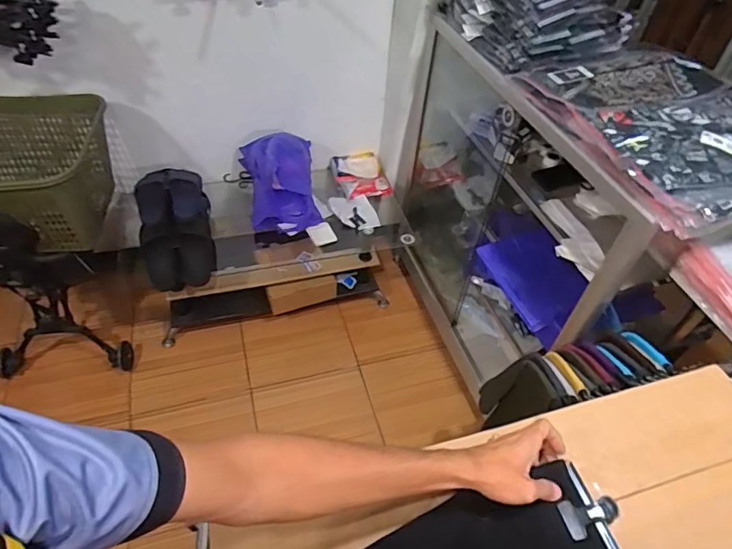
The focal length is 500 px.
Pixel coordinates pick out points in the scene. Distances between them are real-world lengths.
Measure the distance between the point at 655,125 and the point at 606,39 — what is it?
1.190ft

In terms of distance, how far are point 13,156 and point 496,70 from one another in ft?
4.843

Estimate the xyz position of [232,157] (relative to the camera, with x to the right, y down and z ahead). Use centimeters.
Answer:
(-48.8, -42.8, 182.4)

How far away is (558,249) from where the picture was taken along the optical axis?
3.621 ft

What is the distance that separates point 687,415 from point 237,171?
1.623m

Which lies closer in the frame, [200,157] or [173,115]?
[173,115]

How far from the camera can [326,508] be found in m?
0.456

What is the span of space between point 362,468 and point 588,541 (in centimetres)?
28.6

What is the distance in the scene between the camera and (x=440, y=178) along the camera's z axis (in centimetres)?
193.9

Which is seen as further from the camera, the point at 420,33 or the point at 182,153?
the point at 182,153

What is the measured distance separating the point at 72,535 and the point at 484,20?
130.6 cm

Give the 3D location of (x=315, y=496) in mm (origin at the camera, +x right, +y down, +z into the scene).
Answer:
(-45, 198, 445)

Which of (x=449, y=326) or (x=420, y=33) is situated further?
(x=449, y=326)

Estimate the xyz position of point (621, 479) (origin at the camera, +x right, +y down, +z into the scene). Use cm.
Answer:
(31.4, 25.2, 61.4)

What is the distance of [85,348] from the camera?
1781mm

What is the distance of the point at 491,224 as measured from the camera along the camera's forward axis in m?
1.616

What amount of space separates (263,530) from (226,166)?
59.87 inches

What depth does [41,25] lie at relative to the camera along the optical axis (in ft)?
3.876

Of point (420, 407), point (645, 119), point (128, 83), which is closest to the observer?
point (645, 119)

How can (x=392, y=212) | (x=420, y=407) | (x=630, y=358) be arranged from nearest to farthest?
(x=630, y=358) < (x=420, y=407) < (x=392, y=212)

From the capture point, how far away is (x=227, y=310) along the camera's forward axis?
1.810 meters

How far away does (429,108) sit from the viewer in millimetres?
1703

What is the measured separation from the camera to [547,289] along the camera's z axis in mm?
1297
